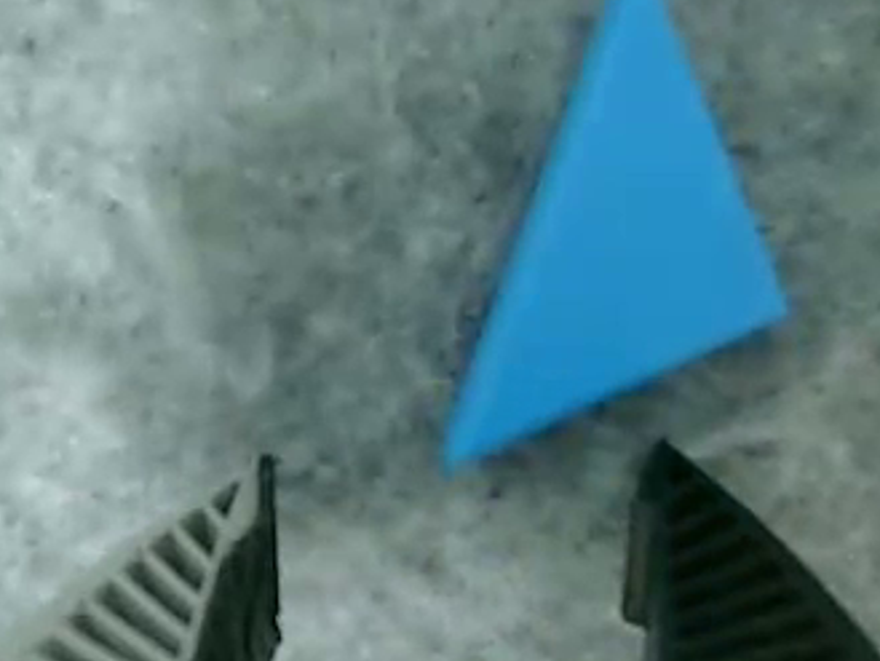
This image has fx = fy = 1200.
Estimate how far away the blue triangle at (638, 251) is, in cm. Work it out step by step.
Actual size: about 2.5 cm
Edge pixels: (530, 210), (784, 308)
Size in the image = sqrt((784 - 530)^2 + (308 - 210)^2) = 272 px
Distance = focal length * actual size / size in the image = 1200 * 2.5 / 272 = 11.0 cm
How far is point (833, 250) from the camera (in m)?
0.117
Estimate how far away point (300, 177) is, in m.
0.113
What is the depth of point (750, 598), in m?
0.102
